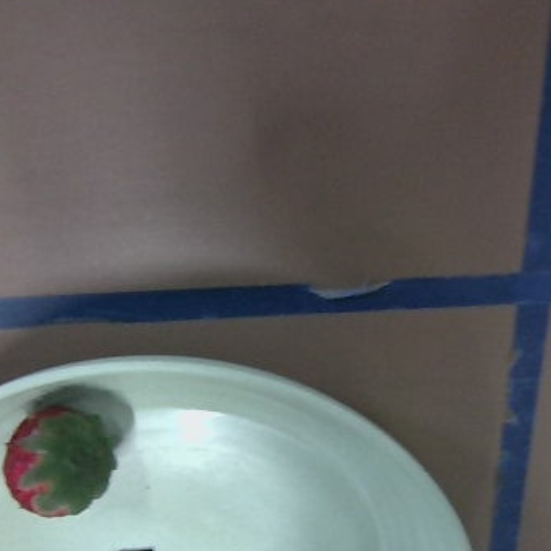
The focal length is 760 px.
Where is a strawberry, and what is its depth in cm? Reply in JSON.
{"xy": [59, 465], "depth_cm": 20.9}
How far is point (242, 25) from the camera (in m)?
0.177
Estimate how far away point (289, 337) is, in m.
0.220
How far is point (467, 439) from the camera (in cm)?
24.0
